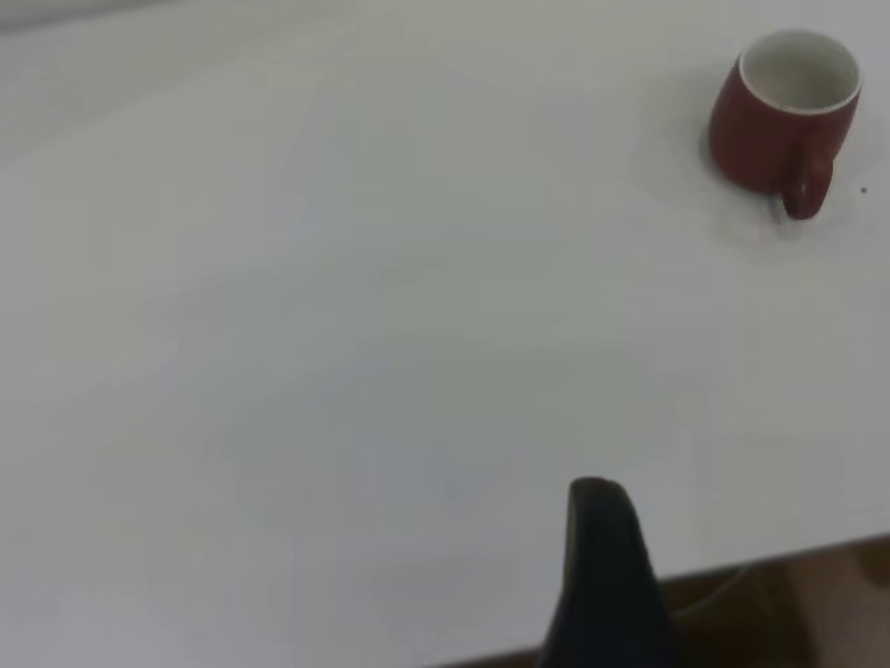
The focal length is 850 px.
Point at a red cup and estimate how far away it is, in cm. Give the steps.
Position in the image: (789, 96)
Edge pixels: (719, 95), (843, 138)
Size in pixels = √((843 − 719)² + (138 − 95)²) = 131 px
Actual size ≈ 7.8 cm
Distance = focal length × actual size / size in pixels = 850 × 7.8 / 131 = 50.6 cm
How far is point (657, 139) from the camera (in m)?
0.61
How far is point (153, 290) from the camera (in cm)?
58.6
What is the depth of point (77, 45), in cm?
68.7
